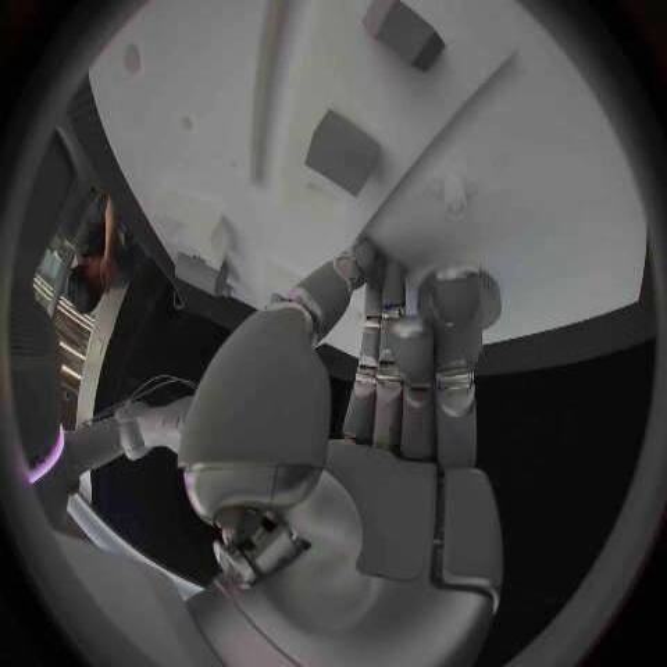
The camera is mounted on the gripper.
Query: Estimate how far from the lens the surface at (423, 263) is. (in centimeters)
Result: 11.4
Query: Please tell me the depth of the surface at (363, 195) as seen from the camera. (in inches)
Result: 3.1
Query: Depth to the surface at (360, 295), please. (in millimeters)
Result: 169
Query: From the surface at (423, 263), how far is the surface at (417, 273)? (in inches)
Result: 0.4
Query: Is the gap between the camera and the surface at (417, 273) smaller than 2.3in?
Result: No.
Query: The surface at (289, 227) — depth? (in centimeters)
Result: 12.3
